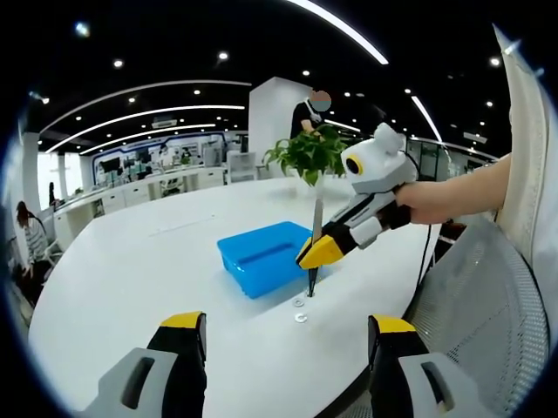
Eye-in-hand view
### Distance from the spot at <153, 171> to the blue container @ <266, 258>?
The vector from the blue container @ <266, 258> to the spot at <153, 171> has a length of 545.8 cm.

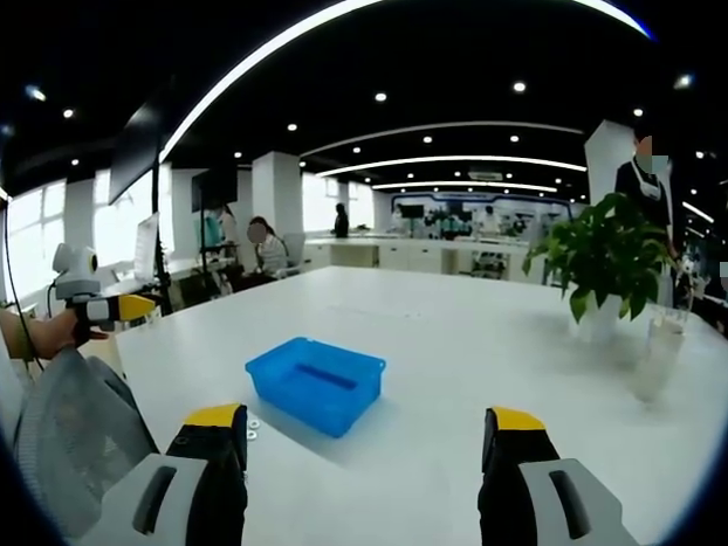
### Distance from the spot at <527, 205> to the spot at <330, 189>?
The vector from the spot at <330, 189> to the spot at <527, 205> has a length of 463.1 cm.

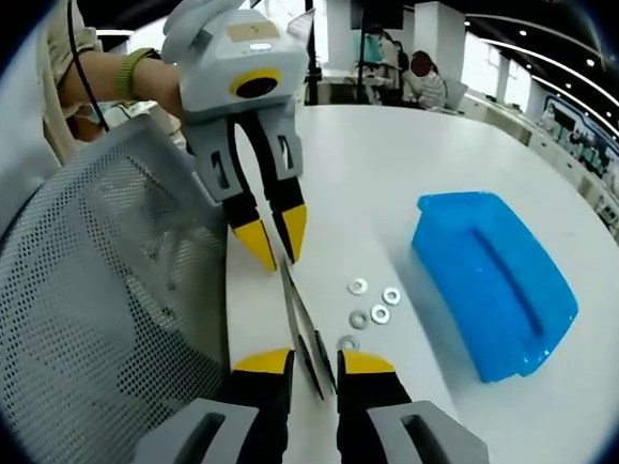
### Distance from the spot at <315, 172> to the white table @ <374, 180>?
The vector from the white table @ <374, 180> to the spot at <315, 172> has a length of 8.3 cm.

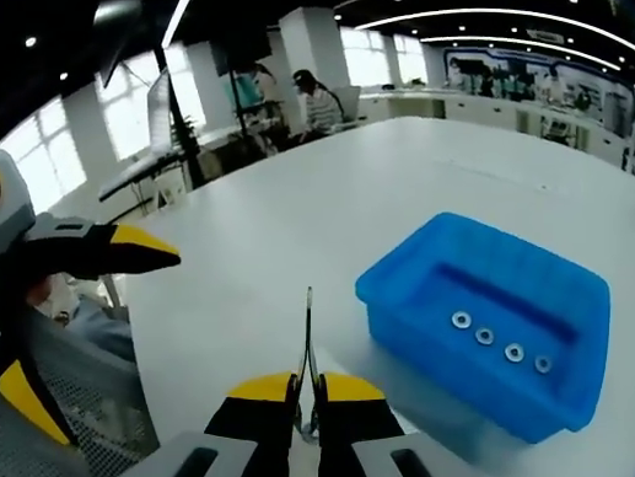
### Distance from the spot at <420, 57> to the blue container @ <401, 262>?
The vector from the blue container @ <401, 262> to the spot at <420, 57> has a length of 752.9 cm.

